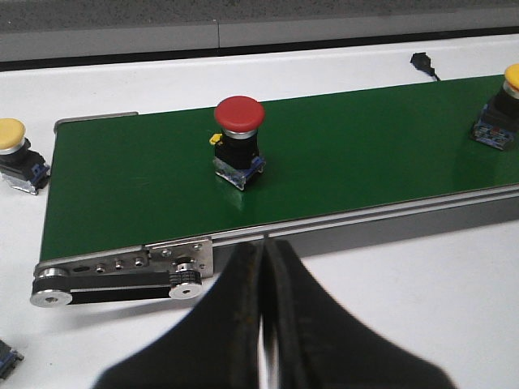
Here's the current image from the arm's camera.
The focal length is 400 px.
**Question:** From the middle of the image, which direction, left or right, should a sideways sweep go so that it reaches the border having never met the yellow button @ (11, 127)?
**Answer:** right

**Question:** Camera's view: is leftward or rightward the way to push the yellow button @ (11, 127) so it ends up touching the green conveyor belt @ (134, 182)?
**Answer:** rightward

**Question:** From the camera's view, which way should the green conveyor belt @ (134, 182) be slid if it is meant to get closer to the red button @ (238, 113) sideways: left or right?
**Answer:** right

